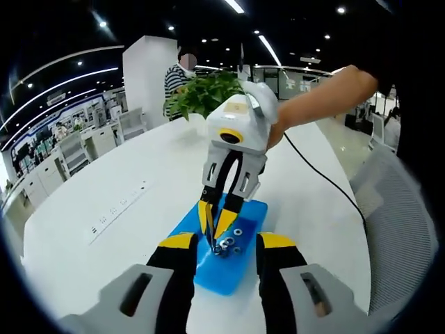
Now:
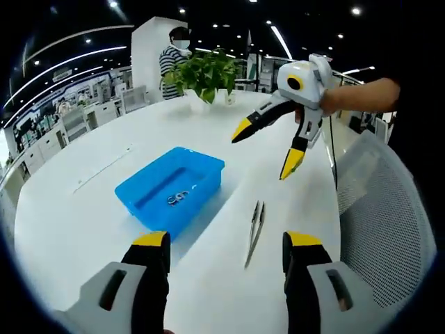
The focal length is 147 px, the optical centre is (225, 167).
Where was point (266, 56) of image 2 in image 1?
[255, 65]
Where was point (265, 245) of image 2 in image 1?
hidden
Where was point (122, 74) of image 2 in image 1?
[115, 95]
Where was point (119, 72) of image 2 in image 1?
[112, 93]
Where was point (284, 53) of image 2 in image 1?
[272, 60]
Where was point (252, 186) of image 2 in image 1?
[289, 219]
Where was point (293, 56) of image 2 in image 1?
[282, 62]
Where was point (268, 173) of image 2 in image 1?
[299, 202]
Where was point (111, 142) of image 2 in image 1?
[119, 178]
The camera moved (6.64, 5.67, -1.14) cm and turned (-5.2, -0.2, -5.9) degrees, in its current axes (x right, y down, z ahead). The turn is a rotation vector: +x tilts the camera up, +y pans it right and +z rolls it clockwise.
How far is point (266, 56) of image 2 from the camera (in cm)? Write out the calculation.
In image 1: (255, 65)
Lens distortion: too large to triangulate
Estimated depth ≈ 470.3 cm
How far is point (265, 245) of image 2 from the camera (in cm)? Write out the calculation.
In image 1: hidden, so can't triangulate
Estimated depth ≈ 18.5 cm
